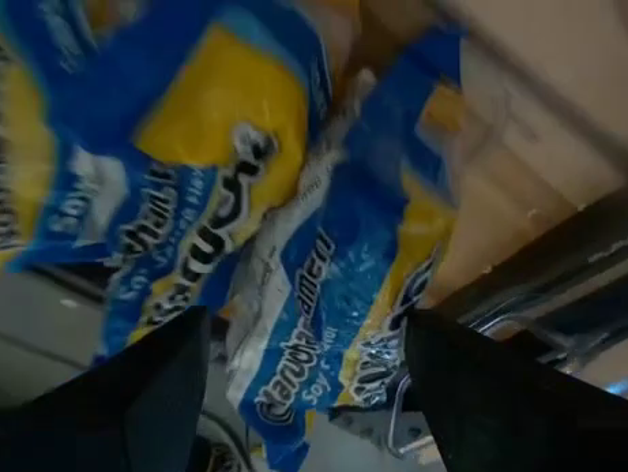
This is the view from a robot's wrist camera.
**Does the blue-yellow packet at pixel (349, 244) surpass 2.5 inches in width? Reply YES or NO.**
NO

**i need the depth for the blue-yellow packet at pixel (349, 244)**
The range from the camera to the blue-yellow packet at pixel (349, 244) is 3.4 inches.

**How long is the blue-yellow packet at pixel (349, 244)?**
Measured end to end, the blue-yellow packet at pixel (349, 244) is approximately 6.2 inches.

